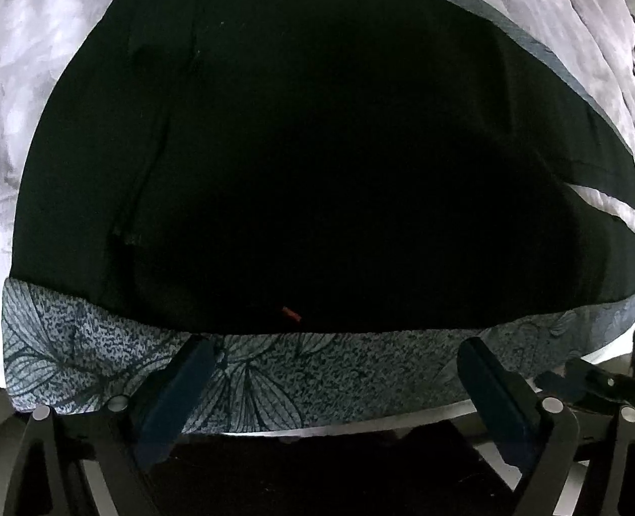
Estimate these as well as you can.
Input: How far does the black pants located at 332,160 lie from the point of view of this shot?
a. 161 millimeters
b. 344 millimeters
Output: a.
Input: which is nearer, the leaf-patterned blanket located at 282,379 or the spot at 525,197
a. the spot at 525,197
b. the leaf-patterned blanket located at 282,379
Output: b.
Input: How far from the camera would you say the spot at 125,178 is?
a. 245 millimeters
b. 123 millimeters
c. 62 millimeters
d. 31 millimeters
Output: b.
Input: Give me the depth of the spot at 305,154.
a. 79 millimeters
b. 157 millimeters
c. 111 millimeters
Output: b.
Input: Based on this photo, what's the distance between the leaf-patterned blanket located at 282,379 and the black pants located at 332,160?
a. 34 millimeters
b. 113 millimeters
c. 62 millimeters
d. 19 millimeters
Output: b.
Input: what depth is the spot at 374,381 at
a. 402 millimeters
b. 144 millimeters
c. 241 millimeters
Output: b.
